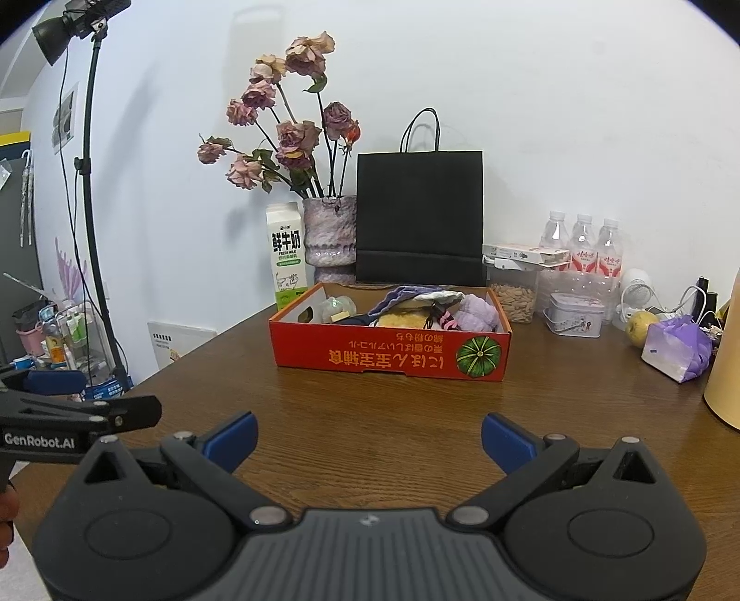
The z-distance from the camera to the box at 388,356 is 446 millimetres.
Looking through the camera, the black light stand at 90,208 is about 598 millimetres away.
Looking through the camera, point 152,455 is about 75 millimetres away.
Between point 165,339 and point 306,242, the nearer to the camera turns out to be point 306,242.
